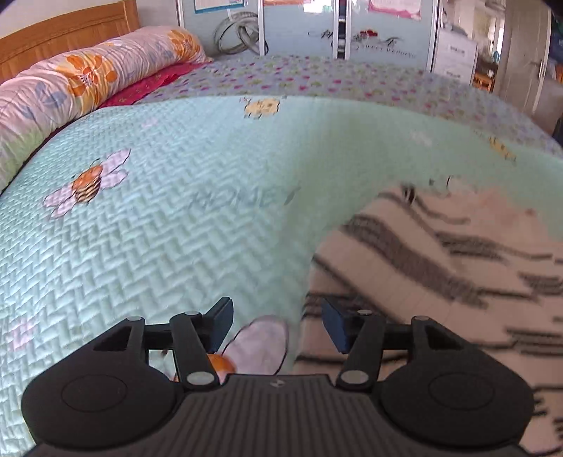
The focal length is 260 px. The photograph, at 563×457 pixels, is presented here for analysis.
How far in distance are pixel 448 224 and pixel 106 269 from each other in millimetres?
365

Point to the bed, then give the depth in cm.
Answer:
(175,229), 27.3 cm

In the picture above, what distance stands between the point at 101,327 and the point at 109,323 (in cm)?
1.1

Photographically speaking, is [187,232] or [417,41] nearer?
[187,232]

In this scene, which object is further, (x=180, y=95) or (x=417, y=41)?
(x=417, y=41)

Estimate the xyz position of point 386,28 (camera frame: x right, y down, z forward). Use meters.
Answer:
(0.827, -1.588, 1.364)

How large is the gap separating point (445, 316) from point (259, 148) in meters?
0.334

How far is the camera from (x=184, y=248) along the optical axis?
0.254 m

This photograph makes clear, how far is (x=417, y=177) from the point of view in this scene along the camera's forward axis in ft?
1.074

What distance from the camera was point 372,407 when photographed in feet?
0.160

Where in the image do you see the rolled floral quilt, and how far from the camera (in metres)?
(88,81), 0.492 metres

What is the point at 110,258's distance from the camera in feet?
0.803

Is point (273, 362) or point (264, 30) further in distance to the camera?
point (264, 30)

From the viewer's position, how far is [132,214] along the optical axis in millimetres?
292

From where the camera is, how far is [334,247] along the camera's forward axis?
0.191 m

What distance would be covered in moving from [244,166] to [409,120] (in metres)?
0.391

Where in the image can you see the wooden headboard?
(63, 31)

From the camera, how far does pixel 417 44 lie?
138.8cm

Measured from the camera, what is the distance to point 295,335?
0.628 feet

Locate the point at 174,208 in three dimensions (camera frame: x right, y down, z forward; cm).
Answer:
(-12.4, -3.7, 29.7)
